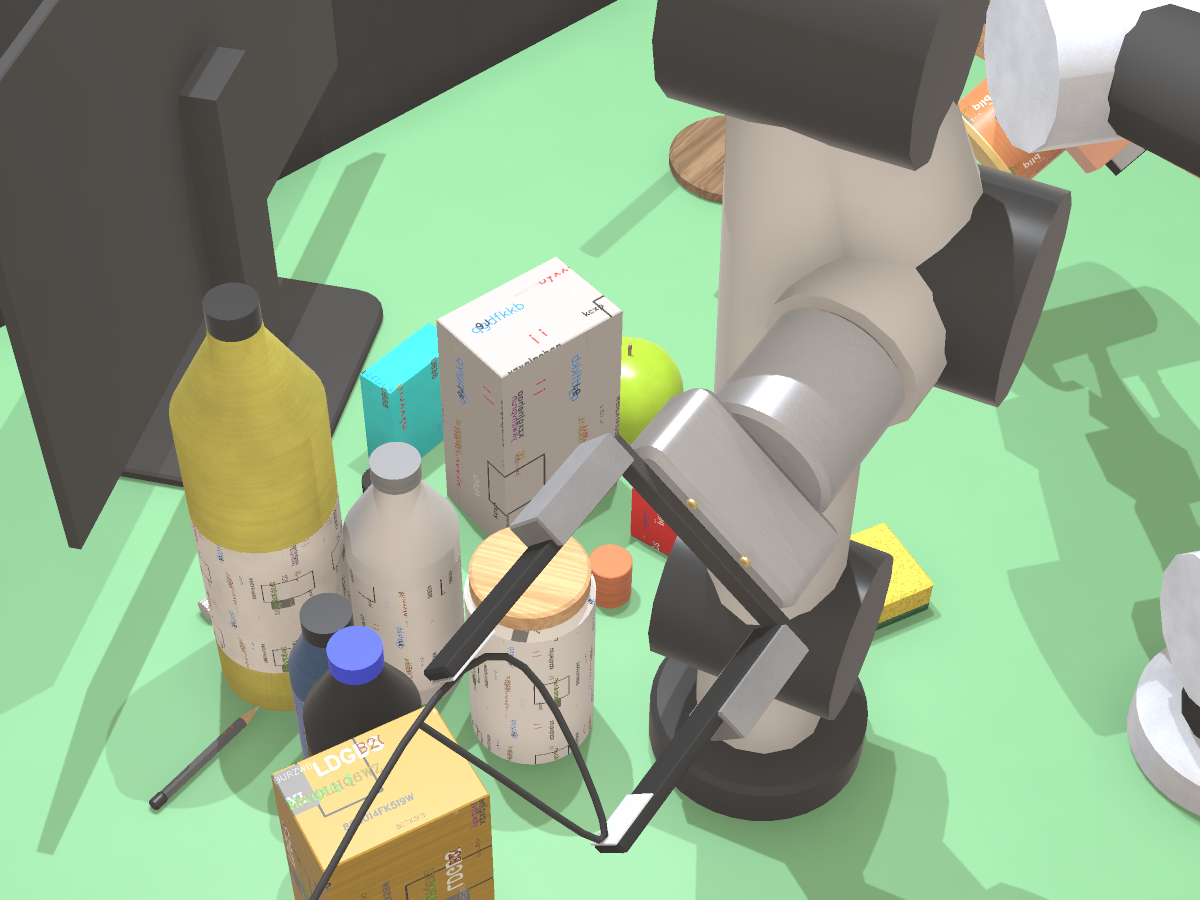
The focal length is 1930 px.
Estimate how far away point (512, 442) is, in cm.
124.3
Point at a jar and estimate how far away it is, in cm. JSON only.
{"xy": [542, 643], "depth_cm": 110.5}
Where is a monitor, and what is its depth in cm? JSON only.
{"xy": [153, 219], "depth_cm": 120.2}
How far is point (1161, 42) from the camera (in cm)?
98.0
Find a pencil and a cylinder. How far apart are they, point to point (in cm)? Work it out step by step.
Pencil: at (201, 760), depth ~ 118.9 cm
Cylinder: at (611, 575), depth ~ 126.3 cm
Gap in the image plane ~ 27.6 cm
Depth gap = 126.3 - 118.9 = 7.4 cm
Distance = sqrt(gap in the image plane**2 + depth gap**2) = sqrt(27.6**2 + 7.4**2) = 28.6 cm
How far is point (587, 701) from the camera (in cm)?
118.1
